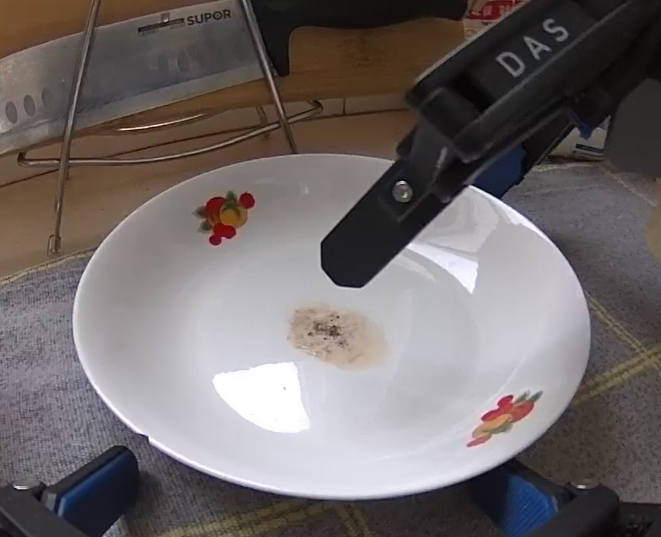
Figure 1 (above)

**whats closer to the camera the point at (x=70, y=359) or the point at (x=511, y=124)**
The point at (x=511, y=124).

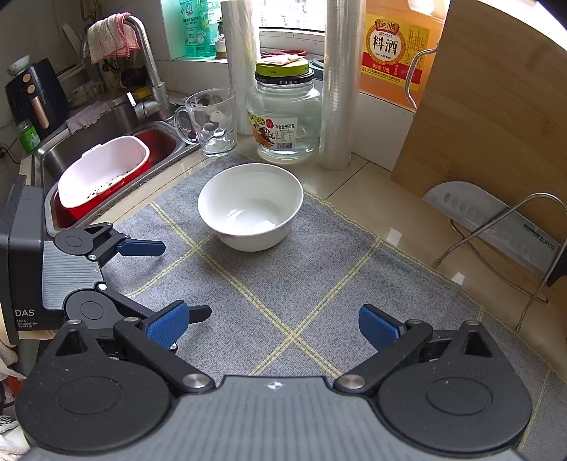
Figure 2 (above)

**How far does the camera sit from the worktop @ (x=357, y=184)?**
35.4 cm.

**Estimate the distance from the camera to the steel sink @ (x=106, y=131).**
71.9 cm.

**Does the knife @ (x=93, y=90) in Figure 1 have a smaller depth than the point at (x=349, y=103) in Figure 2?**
Yes.

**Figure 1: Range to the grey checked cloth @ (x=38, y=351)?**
17.8 cm.

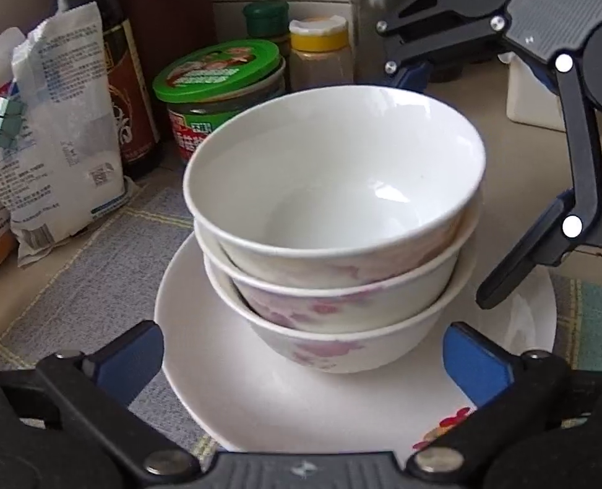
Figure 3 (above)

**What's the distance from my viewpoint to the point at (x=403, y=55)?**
22.8 cm.

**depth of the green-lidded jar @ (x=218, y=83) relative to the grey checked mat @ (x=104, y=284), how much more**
6.4 cm.

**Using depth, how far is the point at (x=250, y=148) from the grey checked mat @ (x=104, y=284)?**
13.2 cm.

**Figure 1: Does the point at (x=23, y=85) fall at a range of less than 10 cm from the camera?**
No.

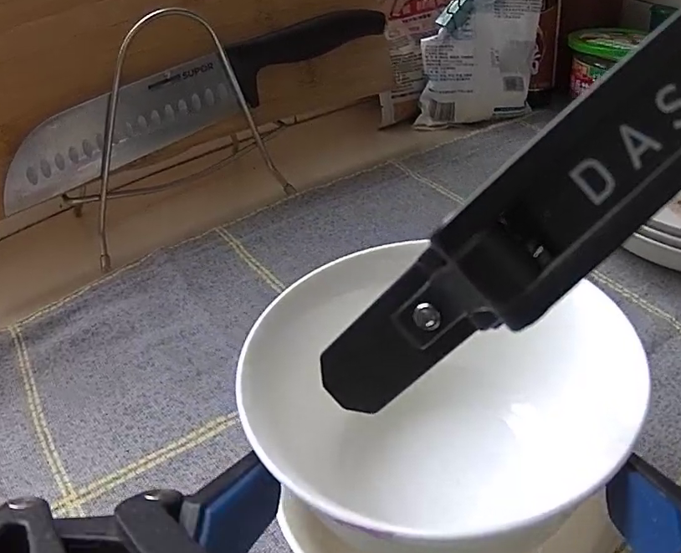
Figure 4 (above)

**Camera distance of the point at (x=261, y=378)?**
15.7 cm.

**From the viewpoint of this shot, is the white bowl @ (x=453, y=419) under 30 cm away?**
Yes.

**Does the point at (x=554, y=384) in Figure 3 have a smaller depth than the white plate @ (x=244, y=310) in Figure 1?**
Yes.

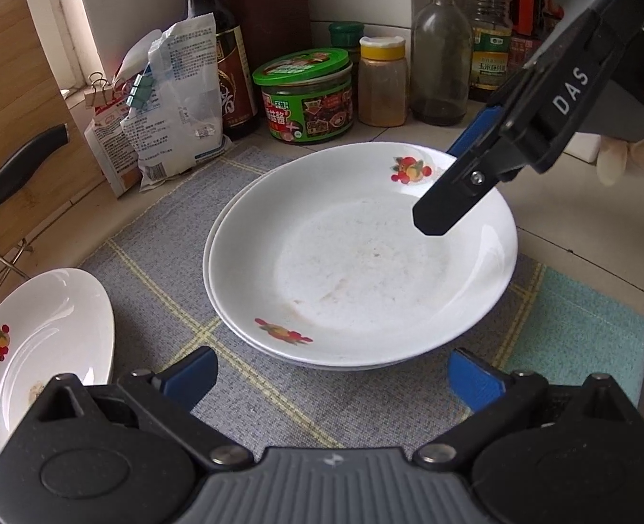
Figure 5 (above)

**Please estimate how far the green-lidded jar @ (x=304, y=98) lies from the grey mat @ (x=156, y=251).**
19.5 cm.

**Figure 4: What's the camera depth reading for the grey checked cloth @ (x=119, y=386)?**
30.0 cm.

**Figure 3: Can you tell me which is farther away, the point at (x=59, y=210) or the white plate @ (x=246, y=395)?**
The point at (x=59, y=210).

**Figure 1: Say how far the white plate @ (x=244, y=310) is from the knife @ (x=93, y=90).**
13.6 cm.

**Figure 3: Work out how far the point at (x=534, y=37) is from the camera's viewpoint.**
16.9 cm.

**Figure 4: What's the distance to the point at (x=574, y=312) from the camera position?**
16.6 cm.

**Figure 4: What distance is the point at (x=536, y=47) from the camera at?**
52.0 cm.

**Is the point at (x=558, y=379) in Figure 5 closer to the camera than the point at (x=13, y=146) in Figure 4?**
Yes.

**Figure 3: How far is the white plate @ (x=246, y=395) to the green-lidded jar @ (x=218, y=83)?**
23.0 cm.

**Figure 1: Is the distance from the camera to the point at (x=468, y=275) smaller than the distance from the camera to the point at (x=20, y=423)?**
No.

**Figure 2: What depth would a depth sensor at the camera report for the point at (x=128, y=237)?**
24.7 cm.

